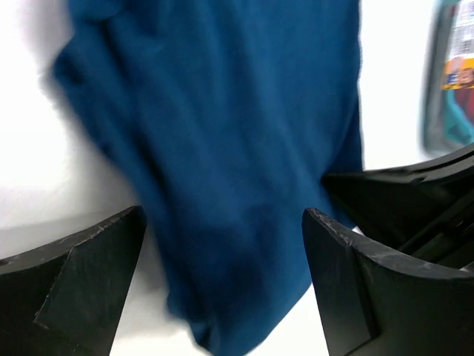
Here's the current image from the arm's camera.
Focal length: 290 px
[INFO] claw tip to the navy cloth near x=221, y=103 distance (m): 0.06
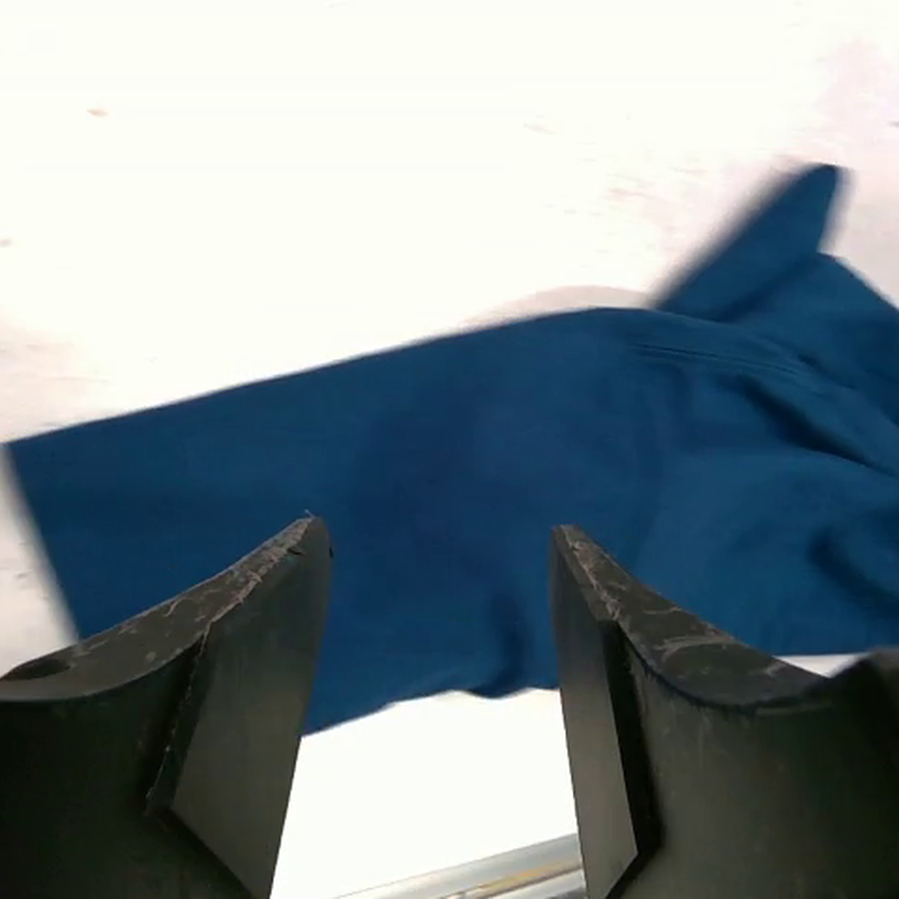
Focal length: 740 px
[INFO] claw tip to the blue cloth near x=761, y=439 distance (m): 0.21
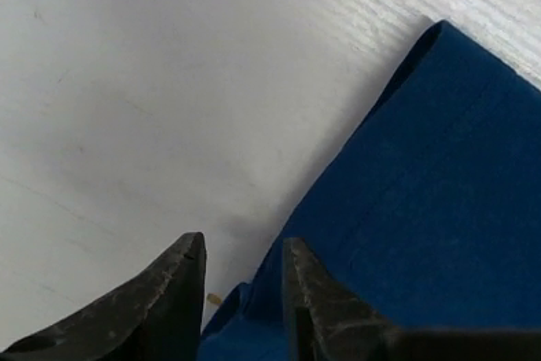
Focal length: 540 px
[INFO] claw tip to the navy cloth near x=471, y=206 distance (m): 0.07
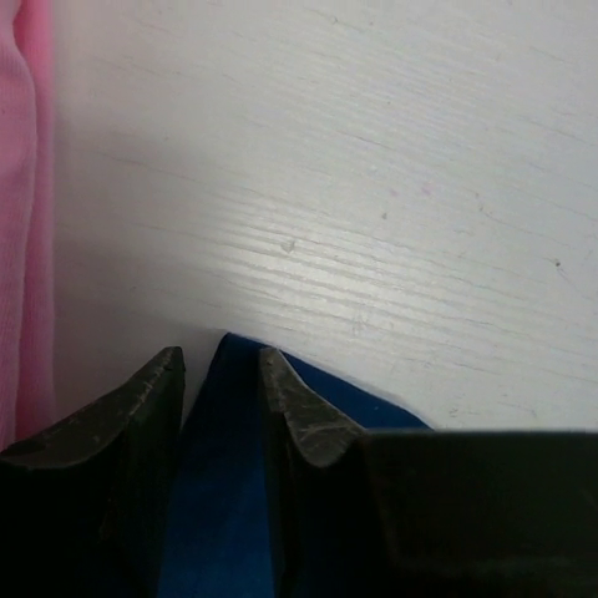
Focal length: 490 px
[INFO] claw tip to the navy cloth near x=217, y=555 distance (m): 0.07
